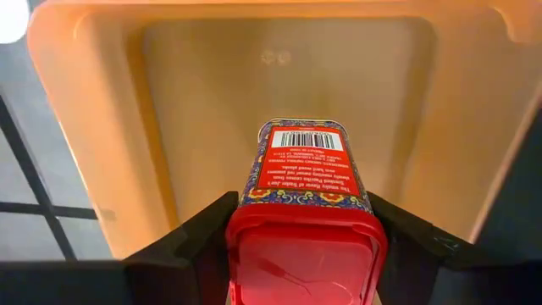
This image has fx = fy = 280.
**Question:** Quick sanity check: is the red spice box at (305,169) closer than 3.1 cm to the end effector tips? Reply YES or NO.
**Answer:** YES

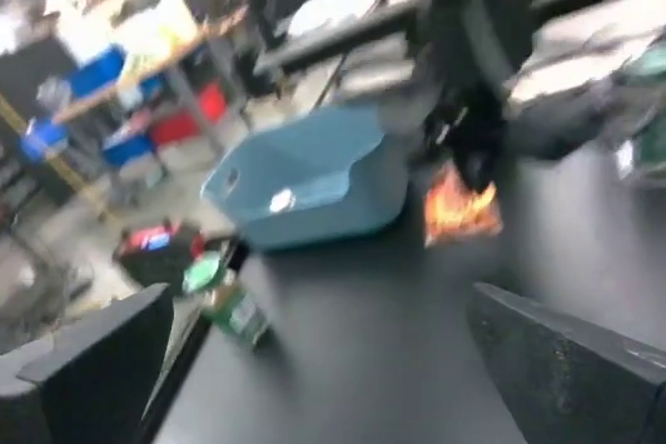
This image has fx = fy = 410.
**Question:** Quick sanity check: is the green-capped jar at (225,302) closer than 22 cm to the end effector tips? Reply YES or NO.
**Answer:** NO

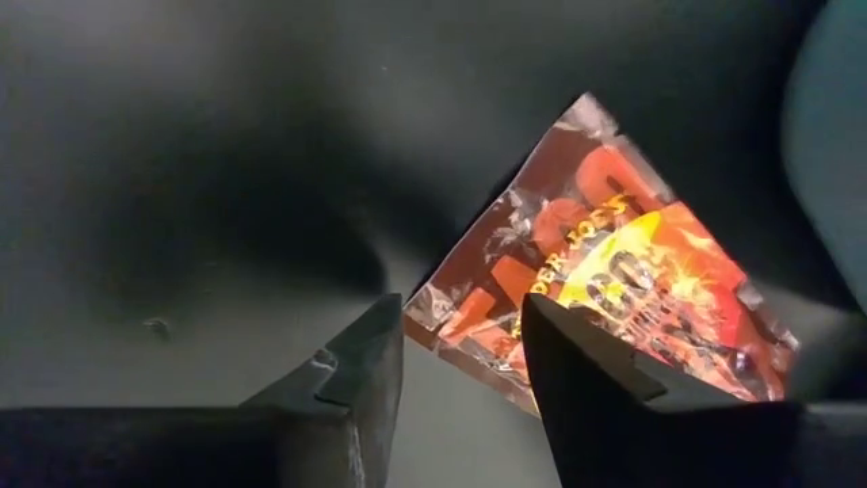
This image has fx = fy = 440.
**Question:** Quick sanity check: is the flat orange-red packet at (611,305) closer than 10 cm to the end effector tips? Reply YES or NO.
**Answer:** YES

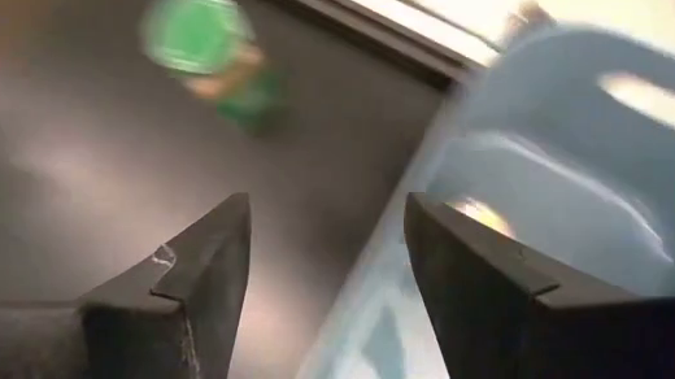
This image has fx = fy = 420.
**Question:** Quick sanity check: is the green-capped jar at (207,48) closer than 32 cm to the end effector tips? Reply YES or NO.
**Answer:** YES

